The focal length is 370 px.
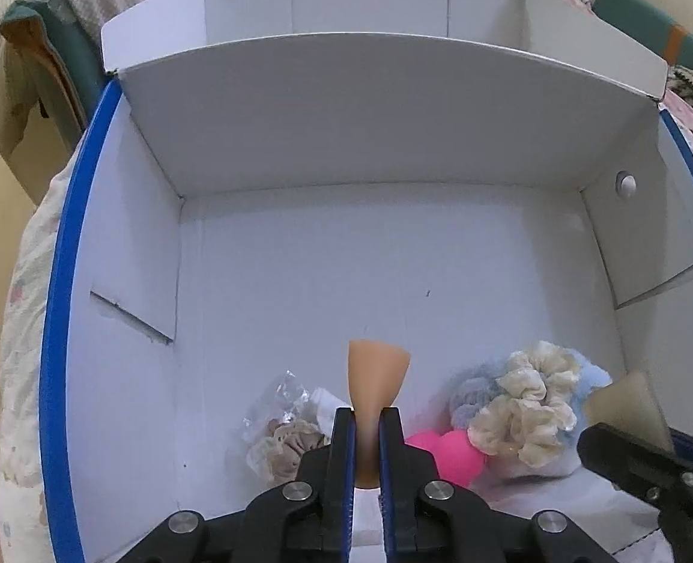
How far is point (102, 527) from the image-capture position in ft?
0.32

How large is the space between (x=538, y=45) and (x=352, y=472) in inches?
16.72

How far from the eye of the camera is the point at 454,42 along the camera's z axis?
0.499ft

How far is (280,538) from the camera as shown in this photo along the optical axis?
60 mm

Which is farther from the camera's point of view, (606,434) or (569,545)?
(606,434)

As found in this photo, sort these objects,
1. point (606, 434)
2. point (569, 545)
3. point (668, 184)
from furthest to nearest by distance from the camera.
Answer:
point (668, 184) → point (606, 434) → point (569, 545)

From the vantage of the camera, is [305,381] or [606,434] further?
[305,381]

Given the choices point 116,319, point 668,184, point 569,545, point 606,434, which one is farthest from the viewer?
point 668,184

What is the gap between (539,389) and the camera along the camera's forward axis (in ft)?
0.49

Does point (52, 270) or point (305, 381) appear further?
point (305, 381)

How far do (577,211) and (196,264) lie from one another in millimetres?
297

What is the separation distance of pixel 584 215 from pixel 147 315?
325 mm

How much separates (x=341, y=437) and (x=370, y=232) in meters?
0.17

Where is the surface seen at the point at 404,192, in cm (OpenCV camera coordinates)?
(4.1, -6.4, 25.9)

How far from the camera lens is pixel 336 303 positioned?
0.23m

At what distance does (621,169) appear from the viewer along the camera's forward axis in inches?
8.61

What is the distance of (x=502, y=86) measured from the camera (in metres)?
0.18

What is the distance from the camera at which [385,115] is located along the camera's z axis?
0.20 meters

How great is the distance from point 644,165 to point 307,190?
246 mm

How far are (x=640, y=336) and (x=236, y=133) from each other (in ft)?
1.00

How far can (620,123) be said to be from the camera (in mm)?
190

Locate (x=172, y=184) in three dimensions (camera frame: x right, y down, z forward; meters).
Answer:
(-0.121, -0.070, 0.233)

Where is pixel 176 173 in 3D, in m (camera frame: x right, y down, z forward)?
(-0.114, -0.074, 0.223)
